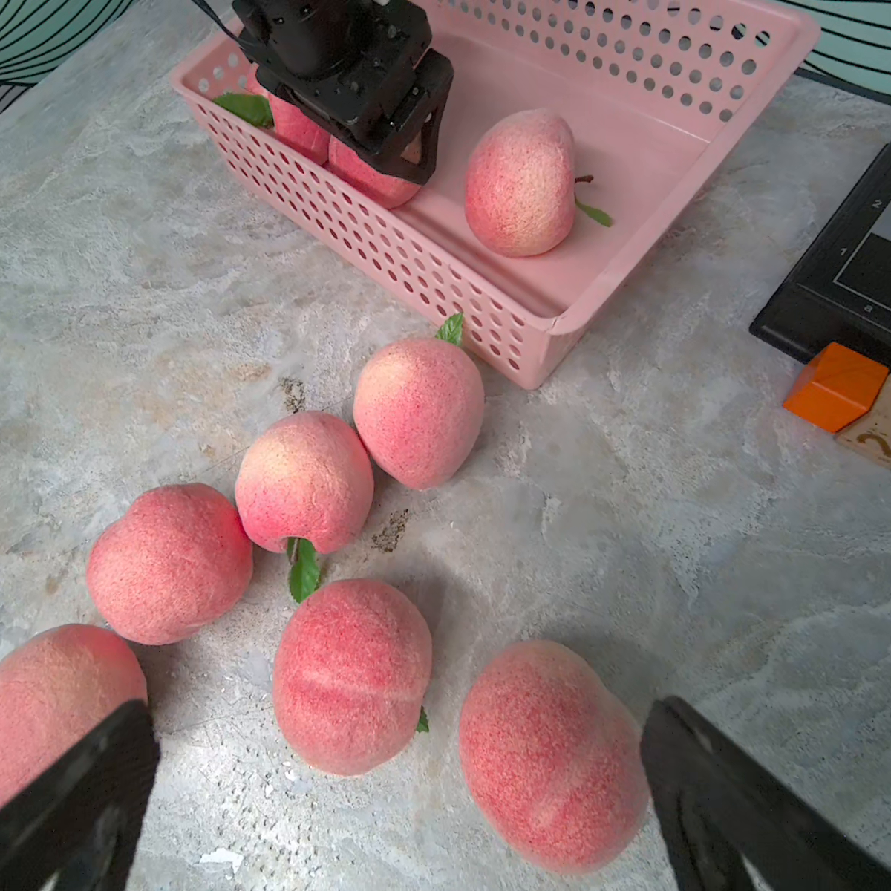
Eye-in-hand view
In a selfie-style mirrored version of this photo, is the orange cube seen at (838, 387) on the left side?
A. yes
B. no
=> A.
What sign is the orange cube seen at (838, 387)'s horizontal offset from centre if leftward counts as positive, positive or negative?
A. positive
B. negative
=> B.
